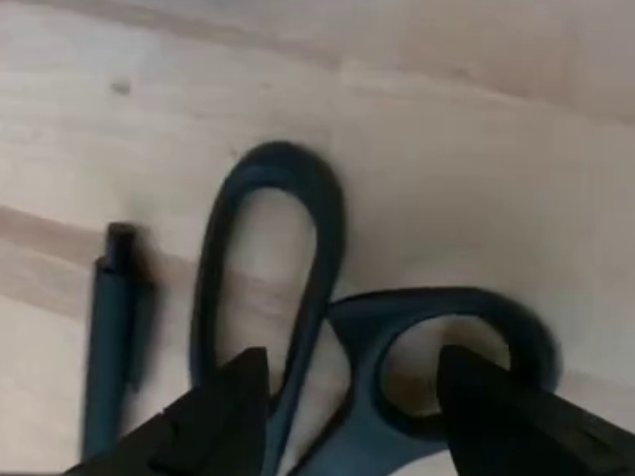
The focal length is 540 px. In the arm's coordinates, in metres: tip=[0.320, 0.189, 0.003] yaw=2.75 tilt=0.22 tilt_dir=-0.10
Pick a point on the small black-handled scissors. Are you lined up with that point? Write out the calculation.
Small black-handled scissors: pixel (373, 439)
Spot straight below the gripper: (351, 363)
Offset right in the picture ≈ 0.006 m
Offset up in the picture ≈ -0.016 m
Picture right, in the arm's axes = (cos(yaw), sin(yaw)) = (cos(2.75), sin(2.75)) = (-0.924, 0.382)
Picture up, in the arm's axes = (-sin(yaw), cos(yaw)) = (-0.382, -0.924)
Move = offset right × picture right + offset up × picture up = 0.006 × (-0.924, 0.382) + (-0.016) × (-0.382, -0.924) = (0.001, 0.017) m
Goal = tip + move = (0.320, 0.189) + (0.001, 0.017) = (0.321, 0.206) m
Length of the move = √(0.001² + 0.017²) = 0.017 m
Lined up (within 0.02 m)? 0.017 < 0.02, so yes
